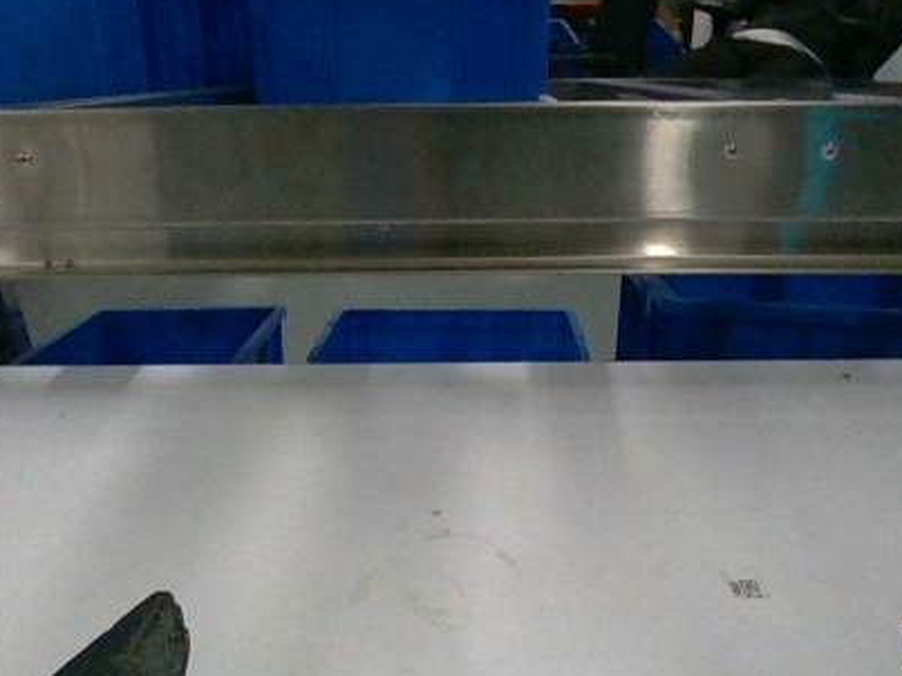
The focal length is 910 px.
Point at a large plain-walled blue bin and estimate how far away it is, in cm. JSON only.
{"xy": [146, 334], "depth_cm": 156.4}
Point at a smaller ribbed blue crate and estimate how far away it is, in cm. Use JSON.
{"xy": [356, 345], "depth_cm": 155.4}
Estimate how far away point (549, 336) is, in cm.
156.3
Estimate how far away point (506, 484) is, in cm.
49.6
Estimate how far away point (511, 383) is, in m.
0.600
